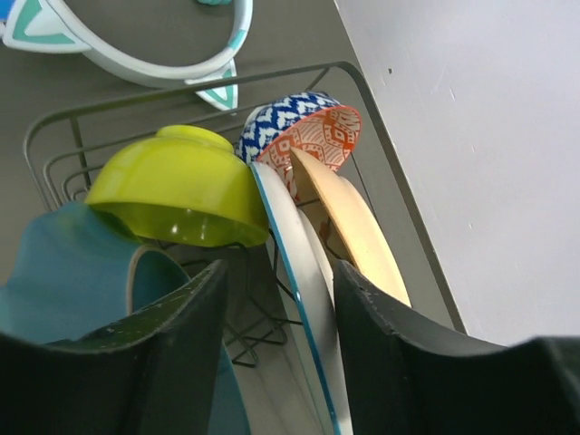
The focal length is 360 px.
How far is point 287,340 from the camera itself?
34.5 cm

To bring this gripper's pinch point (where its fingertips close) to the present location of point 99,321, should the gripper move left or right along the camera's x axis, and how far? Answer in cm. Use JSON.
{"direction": "left", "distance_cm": 6.3}

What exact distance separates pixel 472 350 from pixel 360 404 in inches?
2.11

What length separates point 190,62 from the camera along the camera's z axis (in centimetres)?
33.2

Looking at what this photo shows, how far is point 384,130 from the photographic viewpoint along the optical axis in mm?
479

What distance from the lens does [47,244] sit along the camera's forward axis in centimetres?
13.3

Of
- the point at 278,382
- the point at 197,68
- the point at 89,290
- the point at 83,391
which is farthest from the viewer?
the point at 278,382

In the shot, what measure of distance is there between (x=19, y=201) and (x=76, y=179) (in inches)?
1.53

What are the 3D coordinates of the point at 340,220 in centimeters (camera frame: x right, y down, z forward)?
(2.5, 0.0, 18.0)

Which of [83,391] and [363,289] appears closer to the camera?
[83,391]

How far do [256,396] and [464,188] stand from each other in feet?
1.12

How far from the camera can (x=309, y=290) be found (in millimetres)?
146

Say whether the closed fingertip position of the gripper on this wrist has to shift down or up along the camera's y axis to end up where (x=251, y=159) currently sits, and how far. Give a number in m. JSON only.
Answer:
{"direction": "up", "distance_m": 0.063}

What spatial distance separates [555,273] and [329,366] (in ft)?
1.32

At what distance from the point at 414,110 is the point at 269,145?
28.6 cm

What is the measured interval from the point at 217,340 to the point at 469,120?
398 mm

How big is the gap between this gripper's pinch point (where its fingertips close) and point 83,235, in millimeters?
86

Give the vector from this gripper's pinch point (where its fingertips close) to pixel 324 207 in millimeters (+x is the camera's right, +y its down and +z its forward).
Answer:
(22, -27, 35)

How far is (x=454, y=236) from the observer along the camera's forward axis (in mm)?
481

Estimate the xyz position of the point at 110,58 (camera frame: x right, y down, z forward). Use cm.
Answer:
(-13.7, -12.3, 26.7)

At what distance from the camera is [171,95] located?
31.6cm

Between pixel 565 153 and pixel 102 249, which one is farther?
pixel 565 153

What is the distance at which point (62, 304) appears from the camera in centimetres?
11.9

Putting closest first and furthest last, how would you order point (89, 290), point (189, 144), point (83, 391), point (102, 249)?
point (83, 391) → point (89, 290) → point (102, 249) → point (189, 144)

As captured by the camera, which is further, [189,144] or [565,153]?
[565,153]

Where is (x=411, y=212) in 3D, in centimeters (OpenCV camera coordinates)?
(16.8, -1.1, 48.9)

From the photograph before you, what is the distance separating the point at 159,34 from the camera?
0.32m
